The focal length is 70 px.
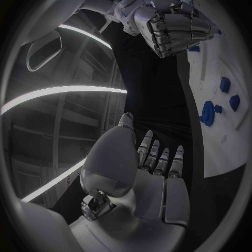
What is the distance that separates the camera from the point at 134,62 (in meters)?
1.20

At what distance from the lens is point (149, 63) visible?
105.3 cm

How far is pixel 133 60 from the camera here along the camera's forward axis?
118.4 centimetres

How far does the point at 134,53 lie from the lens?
42.00 inches

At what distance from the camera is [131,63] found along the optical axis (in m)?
1.24

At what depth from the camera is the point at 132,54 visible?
3.640ft
